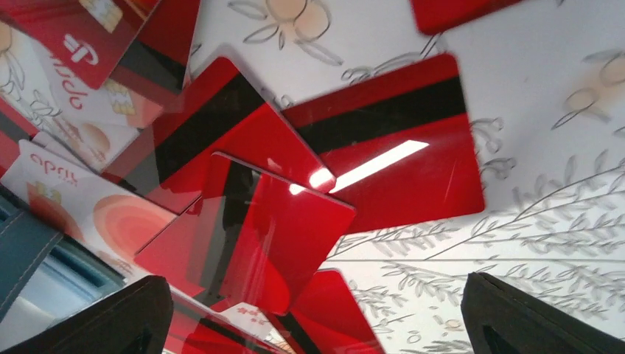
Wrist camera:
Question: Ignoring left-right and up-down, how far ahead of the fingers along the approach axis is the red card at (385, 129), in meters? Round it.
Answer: Roughly 0.02 m ahead of the tips.

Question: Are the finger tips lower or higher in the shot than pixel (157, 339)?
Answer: The finger tips are higher in the shot.

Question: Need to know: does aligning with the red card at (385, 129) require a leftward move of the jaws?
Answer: No

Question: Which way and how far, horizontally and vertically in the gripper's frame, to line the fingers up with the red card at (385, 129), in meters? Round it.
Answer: It's 0.02 m to the right and 0.05 m up.

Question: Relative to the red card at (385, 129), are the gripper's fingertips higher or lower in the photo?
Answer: In the photo, the gripper's fingertips appear lower than the red card at (385, 129).

